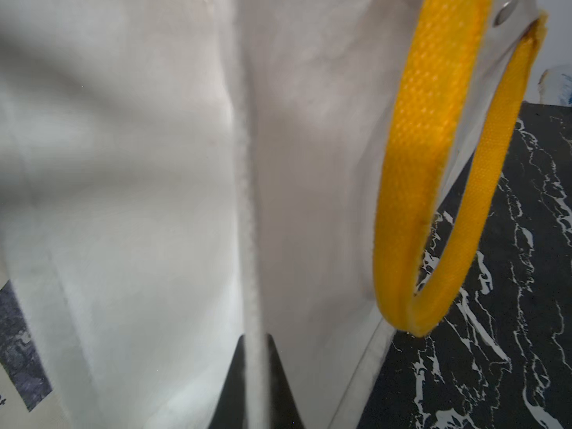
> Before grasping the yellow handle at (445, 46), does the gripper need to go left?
no
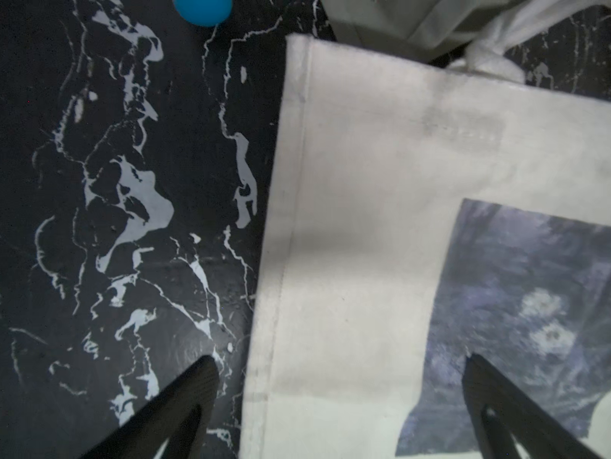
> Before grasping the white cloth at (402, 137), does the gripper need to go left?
no
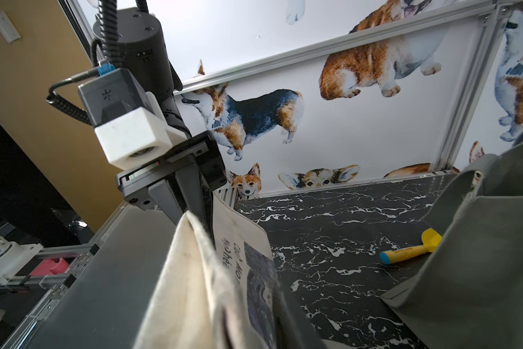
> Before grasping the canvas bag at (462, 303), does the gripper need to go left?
no
